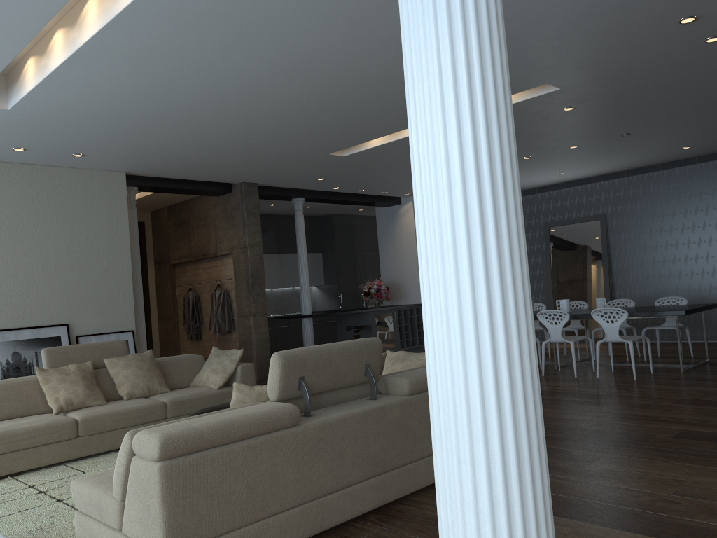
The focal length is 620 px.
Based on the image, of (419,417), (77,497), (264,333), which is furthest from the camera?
(264,333)

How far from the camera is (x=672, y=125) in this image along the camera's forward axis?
7764 mm

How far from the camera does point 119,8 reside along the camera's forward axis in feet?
12.1

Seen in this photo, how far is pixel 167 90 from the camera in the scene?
5095mm

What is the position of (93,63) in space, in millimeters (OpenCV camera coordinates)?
(-1888, -1464, 4423)

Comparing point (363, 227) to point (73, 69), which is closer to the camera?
point (73, 69)

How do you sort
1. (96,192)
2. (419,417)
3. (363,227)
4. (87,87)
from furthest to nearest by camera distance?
(363,227) → (96,192) → (87,87) → (419,417)

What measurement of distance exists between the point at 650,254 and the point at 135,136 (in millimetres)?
8466

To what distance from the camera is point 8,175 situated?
6.95 metres

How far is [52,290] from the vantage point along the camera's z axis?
7171 millimetres

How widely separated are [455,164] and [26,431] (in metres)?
5.00

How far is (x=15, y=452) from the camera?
15.7ft

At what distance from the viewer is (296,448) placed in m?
3.01

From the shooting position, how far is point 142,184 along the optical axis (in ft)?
27.4

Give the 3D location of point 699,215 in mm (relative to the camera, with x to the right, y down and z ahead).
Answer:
(5505, -864, 10015)

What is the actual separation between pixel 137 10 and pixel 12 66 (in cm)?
209

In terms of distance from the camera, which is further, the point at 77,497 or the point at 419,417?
the point at 419,417

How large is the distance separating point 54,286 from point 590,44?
6146 mm

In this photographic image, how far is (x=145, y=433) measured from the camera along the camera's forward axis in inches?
104

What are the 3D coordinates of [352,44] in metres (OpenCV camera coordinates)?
(-0.04, -1.61, 4.45)

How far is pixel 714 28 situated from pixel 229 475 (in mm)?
4679

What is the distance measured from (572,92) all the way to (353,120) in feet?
7.11

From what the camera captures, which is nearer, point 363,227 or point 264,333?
point 264,333
